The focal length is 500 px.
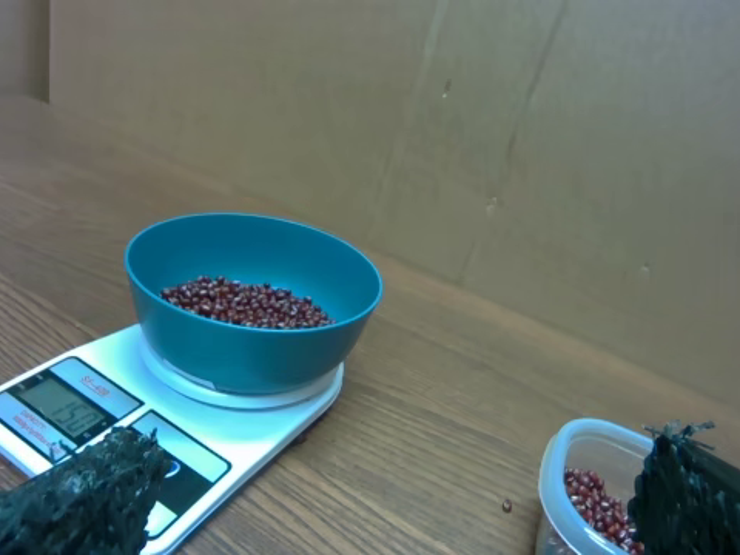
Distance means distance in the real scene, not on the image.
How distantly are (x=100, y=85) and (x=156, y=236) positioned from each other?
659 millimetres

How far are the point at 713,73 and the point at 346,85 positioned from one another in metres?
0.423

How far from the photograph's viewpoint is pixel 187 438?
0.304 m

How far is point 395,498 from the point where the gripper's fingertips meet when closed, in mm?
255

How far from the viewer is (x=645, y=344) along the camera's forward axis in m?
0.569

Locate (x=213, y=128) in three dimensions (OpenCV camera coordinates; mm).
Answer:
(-237, -227, 781)

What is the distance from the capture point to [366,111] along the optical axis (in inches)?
25.95

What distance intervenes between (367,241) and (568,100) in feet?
1.031

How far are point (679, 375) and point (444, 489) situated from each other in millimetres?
383

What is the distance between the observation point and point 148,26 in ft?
2.585

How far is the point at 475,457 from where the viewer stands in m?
0.376

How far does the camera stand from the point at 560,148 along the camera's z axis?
1.837ft

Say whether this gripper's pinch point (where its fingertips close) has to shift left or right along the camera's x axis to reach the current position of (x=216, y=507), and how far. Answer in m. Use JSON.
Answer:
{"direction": "left", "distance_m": 0.090}

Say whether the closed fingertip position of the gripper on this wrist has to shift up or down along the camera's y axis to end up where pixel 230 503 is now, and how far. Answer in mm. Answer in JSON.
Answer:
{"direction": "down", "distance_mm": 97}

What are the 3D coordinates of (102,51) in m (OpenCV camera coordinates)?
(-0.436, -0.370, 0.844)

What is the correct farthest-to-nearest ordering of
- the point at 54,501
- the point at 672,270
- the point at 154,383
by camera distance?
the point at 672,270
the point at 154,383
the point at 54,501

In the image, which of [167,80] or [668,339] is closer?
[668,339]

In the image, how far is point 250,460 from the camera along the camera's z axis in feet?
0.985

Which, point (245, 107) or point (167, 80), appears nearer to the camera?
point (245, 107)

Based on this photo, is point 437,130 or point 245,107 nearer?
point 437,130

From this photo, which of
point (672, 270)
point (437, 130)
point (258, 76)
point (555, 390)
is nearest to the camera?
point (555, 390)

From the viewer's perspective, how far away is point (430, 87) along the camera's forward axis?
61.1 centimetres

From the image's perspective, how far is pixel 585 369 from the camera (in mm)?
539

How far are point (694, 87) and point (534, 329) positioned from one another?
0.310 m

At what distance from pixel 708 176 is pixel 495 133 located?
23.4cm

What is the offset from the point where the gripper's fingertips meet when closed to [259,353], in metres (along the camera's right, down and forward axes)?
(-0.068, 0.009, 0.193)

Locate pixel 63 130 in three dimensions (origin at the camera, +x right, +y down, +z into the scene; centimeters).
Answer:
(-48.3, -23.4, 82.3)
